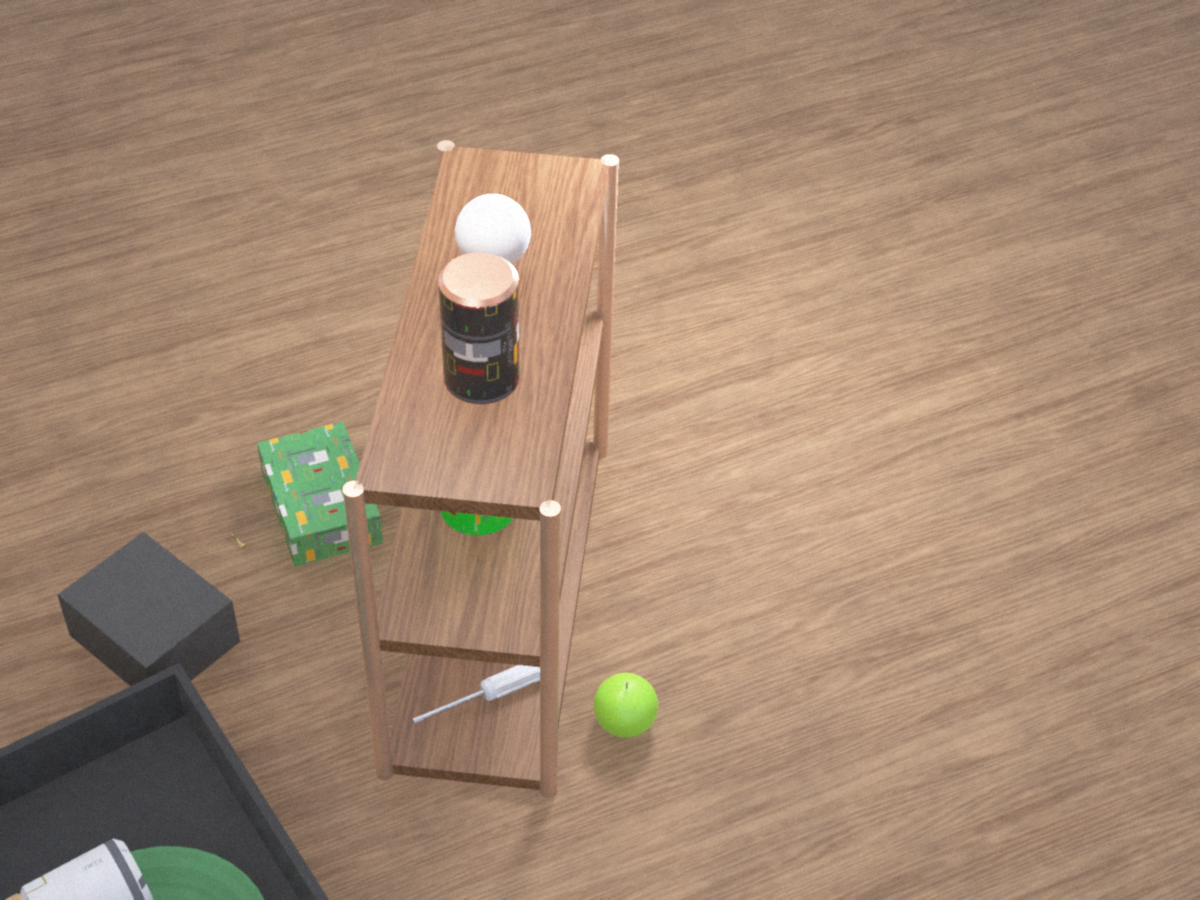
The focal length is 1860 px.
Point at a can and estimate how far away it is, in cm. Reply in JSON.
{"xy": [479, 327], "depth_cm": 153.0}
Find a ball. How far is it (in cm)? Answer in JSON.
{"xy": [493, 228], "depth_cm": 166.9}
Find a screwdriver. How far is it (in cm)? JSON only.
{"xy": [494, 687], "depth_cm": 187.4}
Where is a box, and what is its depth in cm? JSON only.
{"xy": [314, 491], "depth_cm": 203.1}
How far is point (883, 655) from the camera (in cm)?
195.9
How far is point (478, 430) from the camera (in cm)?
158.2
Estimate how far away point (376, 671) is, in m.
1.71
